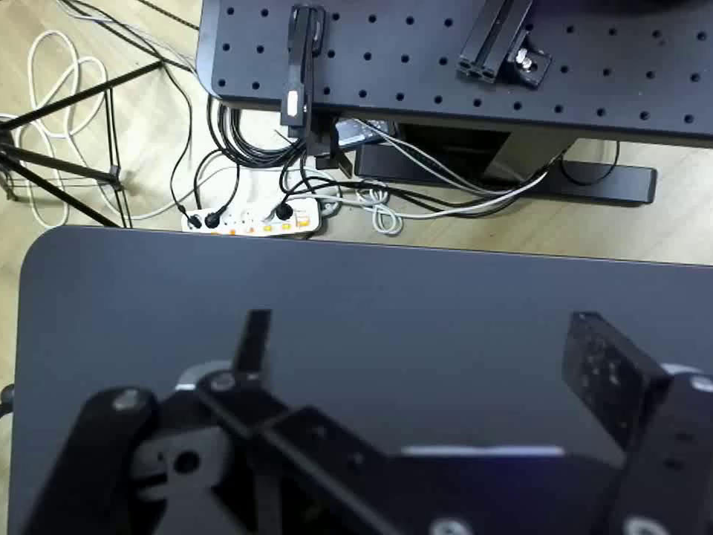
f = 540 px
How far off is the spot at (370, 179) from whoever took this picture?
Approx. 126.7 cm
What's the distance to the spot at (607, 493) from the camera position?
Approx. 8.2 cm
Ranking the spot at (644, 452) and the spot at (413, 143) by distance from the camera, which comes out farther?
The spot at (413, 143)
